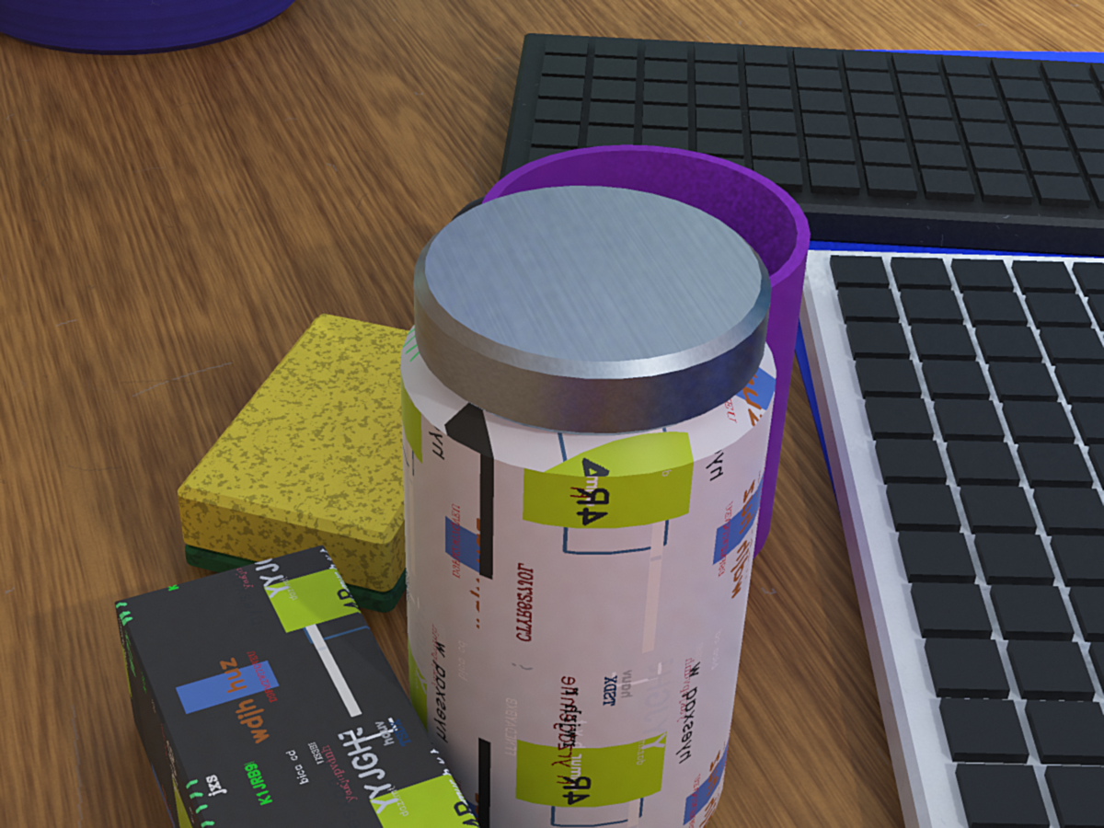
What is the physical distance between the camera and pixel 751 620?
0.418 meters

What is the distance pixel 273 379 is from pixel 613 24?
31.8cm

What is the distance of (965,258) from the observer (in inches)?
20.98

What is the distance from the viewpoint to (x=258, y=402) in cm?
44.3

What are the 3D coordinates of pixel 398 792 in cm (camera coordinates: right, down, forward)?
(-2.9, 7.2, 32.1)

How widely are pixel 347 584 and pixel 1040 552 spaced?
17.0 cm

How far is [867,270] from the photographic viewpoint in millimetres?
519

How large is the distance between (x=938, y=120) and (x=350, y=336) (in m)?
0.251

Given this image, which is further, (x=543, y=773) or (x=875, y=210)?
(x=875, y=210)

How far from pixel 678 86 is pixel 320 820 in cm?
37.4

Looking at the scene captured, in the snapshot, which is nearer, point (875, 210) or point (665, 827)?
point (665, 827)

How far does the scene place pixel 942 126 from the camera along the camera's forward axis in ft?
1.971

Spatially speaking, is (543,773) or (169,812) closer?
(543,773)

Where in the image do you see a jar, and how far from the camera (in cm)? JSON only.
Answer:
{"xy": [583, 502], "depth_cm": 28.5}

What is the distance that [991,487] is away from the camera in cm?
43.4

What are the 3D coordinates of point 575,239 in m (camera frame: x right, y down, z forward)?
(0.004, -0.031, 0.305)

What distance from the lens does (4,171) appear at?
59.1cm

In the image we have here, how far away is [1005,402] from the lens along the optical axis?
1.524 feet
